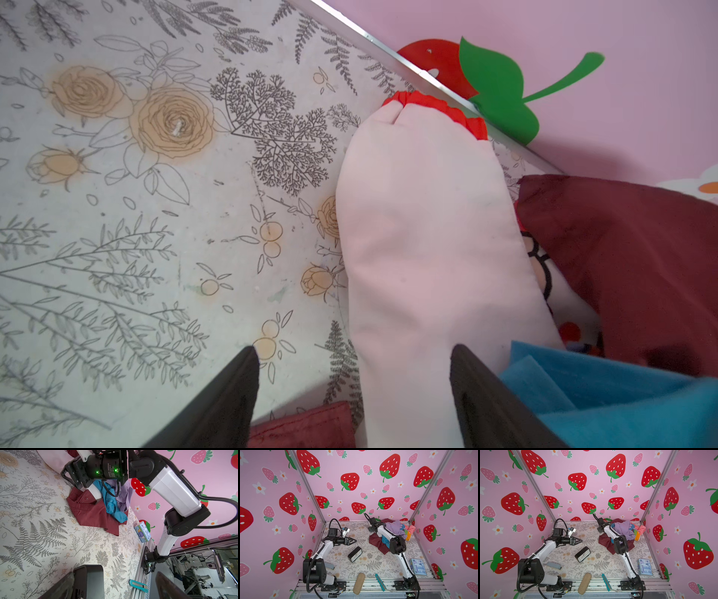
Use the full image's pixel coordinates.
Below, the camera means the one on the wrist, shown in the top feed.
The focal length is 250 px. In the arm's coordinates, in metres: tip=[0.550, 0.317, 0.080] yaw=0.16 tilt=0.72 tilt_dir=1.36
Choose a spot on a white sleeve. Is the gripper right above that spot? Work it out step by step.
White sleeve: at (420, 232)
Spot straight below the gripper: (321, 329)
Gap right in the image ≈ 0.048 m
Gap up in the image ≈ 0.051 m
Image right, in the arm's axes = (cos(yaw), sin(yaw)) = (cos(0.16), sin(0.16)) = (0.987, 0.159)
Image up, in the arm's axes = (-sin(yaw), cos(yaw)) = (-0.159, 0.987)
Move = gap right · image right + gap up · image up = 0.048 · (0.987, 0.159) + 0.051 · (-0.159, 0.987) = (0.039, 0.058) m
Target = tip + move = (0.550, 0.317) + (0.039, 0.058) = (0.589, 0.375) m
Length of the move = √(0.039² + 0.058²) = 0.070 m
Lined up (within 0.02 m)? 0.070 ≥ 0.02, so no
